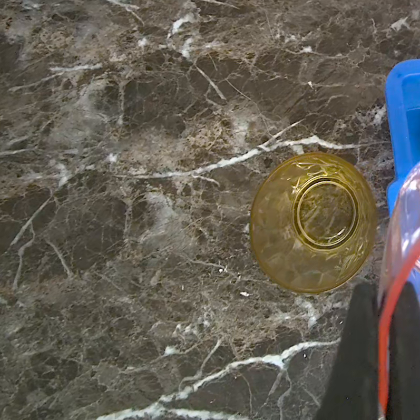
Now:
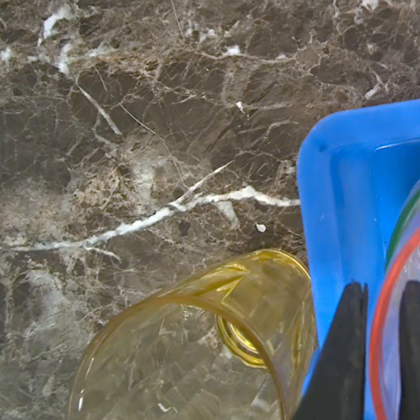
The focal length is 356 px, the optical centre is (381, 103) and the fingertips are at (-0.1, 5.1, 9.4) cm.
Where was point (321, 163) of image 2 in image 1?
[398, 84]
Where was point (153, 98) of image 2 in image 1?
[250, 76]
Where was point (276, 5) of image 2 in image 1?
[336, 23]
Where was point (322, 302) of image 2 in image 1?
[400, 160]
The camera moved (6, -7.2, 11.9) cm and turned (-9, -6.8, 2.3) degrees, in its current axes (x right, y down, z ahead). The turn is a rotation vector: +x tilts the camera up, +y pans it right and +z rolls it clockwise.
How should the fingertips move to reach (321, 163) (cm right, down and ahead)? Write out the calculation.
Same point in image 1: (398, 84)
Lens distortion: small
Without the rotation = (398, 84) rotated by (9, 6.8, -2.3) degrees = (440, 25)
Disparity in y = 25 - 163 = -138 px
Pixels from centre = 25 - 103 = -78 px
Depth = (focal length * move down - pixels from centre * move ahead) / disparity = (356 * (-7.2) - (-78) * 11.9) / (-138) = (-2563.2 - (-928.2)) / (-138) = -1635 / (-138) = 11.8 cm
Right of the camera = (x - centre x) * depth / focal length = (321 - 381) * 11.8 / 356 = -2.0 cm
Down from the camera = (y - centre y) * depth / focal length = (163 - 103) * 11.8 / 356 = 2.0 cm
From the fingertips = (right, down, depth) - fingertips = (-2.0, 2.0, 11.8) - (-0.1, 5.1, 9.4) = (-1.9, -3.1, 2.4) cm
Would the fingertips close on that exact spot? no
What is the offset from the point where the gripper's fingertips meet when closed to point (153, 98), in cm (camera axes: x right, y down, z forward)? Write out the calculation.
Same point in image 1: (250, 76)
Lens distortion: small
Without the rotation = (250, 76) rotated by (9, 6.8, -2.3) degrees = (292, 25)
Disparity in x = 292 - 153 = 139 px
Pixels from centre = 292 - 381 = -89 px
Depth = (focal length * move right - pixels from centre * move ahead) / disparity = (356 * 6 - (-89) * 11.9) / 139 = (2136 - (-1059.1)) / 139 = 3195.1 / 139 = 23.0 cm
Right of the camera = (x - centre x) * depth / focal length = (153 - 381) * 23.0 / 356 = -14.7 cm
Down from the camera = (y - centre y) * depth / focal length = (98 - 103) * 23.0 / 356 = -0.3 cm
From the fingertips = (right, down, depth) - fingertips = (-14.7, -0.3, 23.0) - (-0.1, 5.1, 9.4) = (-14.6, -5.4, 13.6) cm
Would the fingertips close on that exact spot? no
